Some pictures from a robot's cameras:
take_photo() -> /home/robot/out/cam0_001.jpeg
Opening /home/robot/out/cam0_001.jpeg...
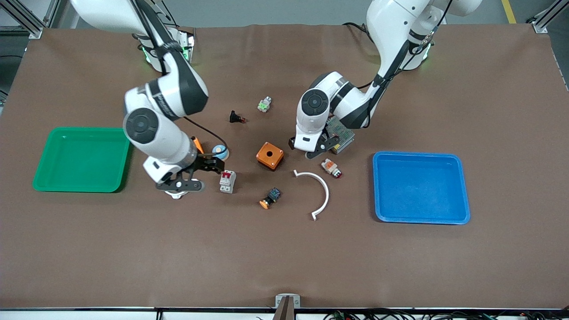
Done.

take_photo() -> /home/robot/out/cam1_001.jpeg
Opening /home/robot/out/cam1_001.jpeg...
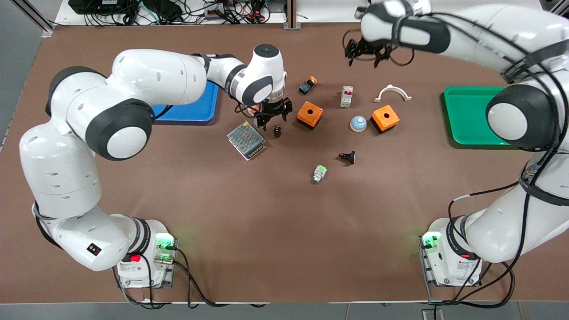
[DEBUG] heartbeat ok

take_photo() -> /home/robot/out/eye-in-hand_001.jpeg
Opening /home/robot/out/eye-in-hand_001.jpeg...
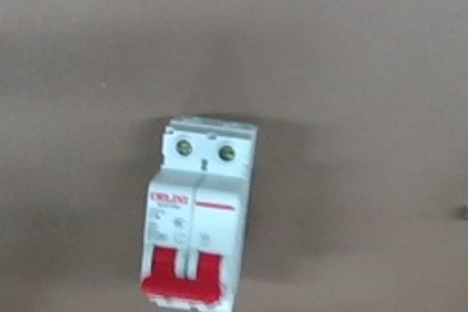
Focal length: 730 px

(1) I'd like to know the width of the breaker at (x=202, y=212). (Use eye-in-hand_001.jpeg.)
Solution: The breaker at (x=202, y=212) is approximately 39 mm in width.
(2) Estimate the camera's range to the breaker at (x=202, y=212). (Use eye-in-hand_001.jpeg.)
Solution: The breaker at (x=202, y=212) sits 283 mm from the camera.
